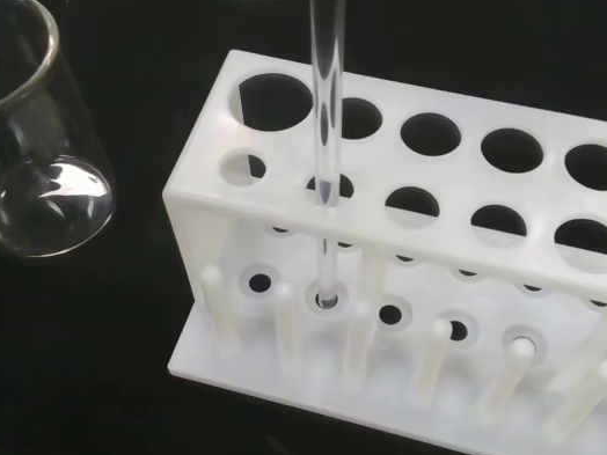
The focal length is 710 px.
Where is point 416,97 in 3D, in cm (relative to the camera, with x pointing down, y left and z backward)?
(-4.7, -4.1, -25.7)

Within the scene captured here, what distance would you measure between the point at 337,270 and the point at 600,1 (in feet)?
0.78

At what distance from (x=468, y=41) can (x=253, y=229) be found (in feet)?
0.56

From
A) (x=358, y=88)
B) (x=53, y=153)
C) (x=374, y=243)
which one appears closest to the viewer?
(x=374, y=243)

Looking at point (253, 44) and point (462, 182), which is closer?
point (462, 182)

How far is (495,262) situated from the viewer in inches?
8.59

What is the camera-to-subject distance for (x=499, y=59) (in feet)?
1.27

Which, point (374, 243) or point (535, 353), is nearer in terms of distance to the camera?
point (374, 243)

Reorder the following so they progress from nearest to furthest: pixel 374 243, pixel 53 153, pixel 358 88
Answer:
pixel 374 243
pixel 358 88
pixel 53 153

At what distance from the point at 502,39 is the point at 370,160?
19.6 cm

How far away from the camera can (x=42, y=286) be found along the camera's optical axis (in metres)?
0.32

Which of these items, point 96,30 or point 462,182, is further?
point 96,30

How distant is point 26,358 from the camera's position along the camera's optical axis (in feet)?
0.98

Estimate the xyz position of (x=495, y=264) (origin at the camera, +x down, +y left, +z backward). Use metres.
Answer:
(0.012, -0.059, -0.218)

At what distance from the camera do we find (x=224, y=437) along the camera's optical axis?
0.28 metres

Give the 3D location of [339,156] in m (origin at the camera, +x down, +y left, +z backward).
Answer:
(-0.022, -0.012, -0.223)

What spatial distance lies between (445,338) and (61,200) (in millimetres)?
175

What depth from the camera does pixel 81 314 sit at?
310 millimetres

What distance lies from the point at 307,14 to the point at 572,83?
0.15 meters

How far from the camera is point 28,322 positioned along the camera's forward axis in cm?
30.8

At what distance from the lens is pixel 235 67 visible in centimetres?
26.7

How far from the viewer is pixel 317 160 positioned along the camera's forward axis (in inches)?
8.80

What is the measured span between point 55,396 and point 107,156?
0.353ft
